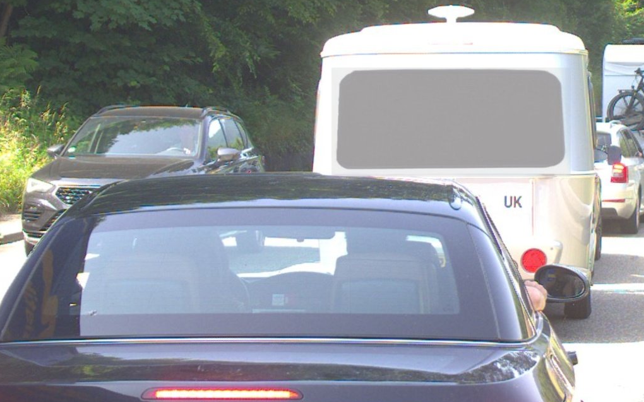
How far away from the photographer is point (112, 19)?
1345 inches

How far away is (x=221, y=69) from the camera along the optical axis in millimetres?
39489

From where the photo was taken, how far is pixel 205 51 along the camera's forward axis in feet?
120

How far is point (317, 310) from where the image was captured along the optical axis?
293 inches

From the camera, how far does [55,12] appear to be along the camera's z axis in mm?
37225

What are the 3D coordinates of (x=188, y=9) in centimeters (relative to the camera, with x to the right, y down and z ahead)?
(-216, -310, 3518)

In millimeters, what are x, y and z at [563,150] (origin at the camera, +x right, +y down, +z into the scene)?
(1628, -338, 14526)

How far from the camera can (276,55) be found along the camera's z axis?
37811 mm

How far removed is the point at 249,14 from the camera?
39189 mm

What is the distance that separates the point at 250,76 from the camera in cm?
3906

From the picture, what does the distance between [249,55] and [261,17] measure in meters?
1.78

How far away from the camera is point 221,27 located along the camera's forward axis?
3616 cm

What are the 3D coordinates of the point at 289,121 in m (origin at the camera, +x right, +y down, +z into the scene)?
(-0.61, -1.49, 40.80)
